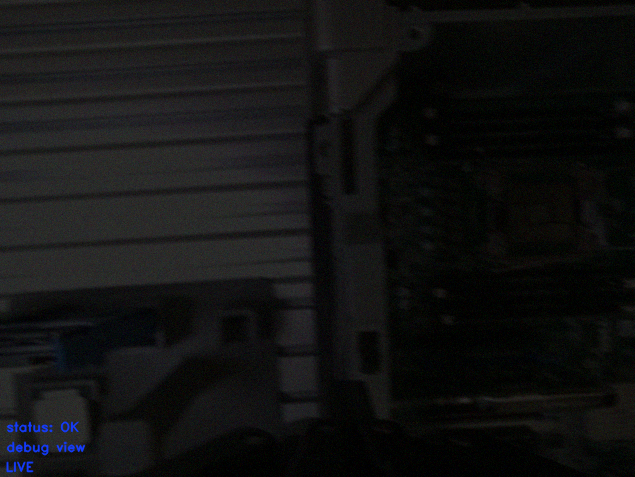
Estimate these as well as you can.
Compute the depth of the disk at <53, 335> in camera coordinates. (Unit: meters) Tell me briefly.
0.222 m or so.
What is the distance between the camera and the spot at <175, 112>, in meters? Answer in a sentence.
It's roughly 0.373 m from the lens.
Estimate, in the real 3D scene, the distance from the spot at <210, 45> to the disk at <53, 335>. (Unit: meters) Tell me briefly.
Around 0.260 m.
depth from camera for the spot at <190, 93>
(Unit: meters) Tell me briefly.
About 0.373 m from the camera.
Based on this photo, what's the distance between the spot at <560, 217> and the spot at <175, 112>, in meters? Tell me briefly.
About 0.320 m.
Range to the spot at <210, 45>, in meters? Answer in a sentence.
It's 0.374 m away.
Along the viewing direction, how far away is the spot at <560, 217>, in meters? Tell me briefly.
About 0.360 m from the camera.
